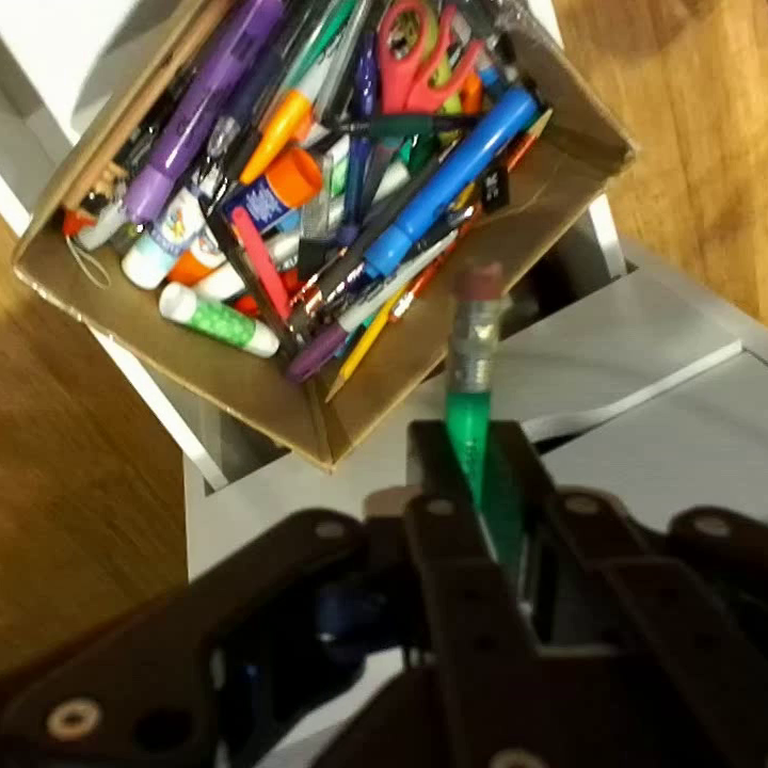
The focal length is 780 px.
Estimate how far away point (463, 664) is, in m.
0.084
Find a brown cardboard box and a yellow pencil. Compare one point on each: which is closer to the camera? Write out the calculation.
Brown cardboard box: at (582, 153), depth ~ 40.6 cm
Yellow pencil: at (384, 313), depth ~ 45.9 cm
Compare the depths: 40.6 < 45.9
Answer: brown cardboard box
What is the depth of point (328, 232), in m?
0.438
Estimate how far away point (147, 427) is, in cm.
105.1
